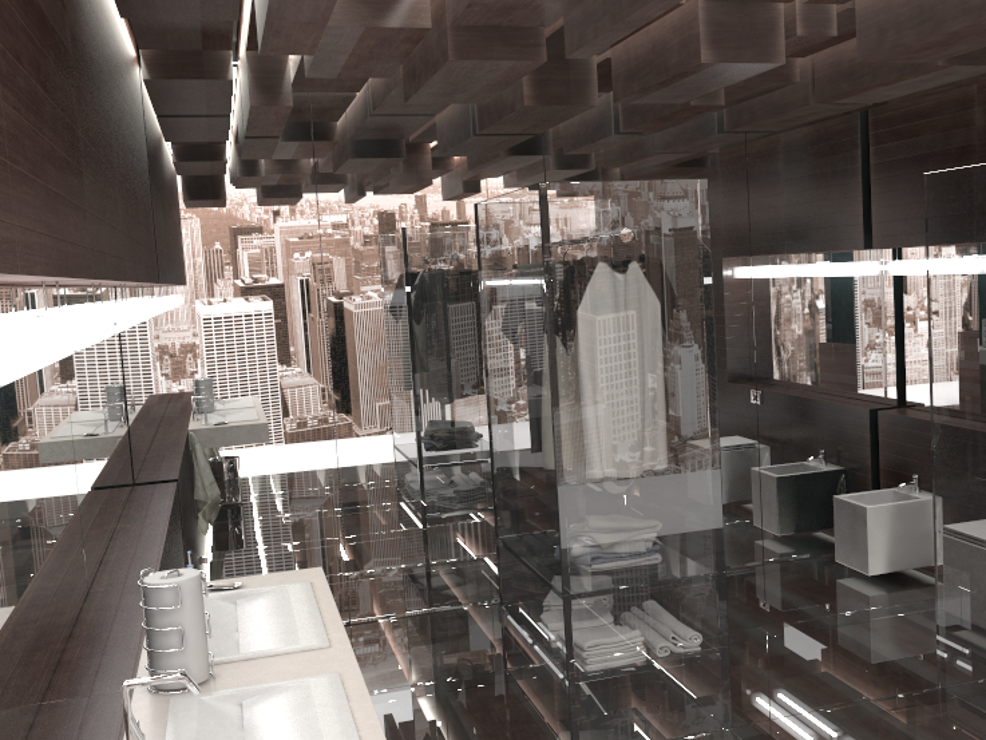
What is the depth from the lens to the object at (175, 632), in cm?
268.7
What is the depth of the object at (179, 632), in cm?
268.3
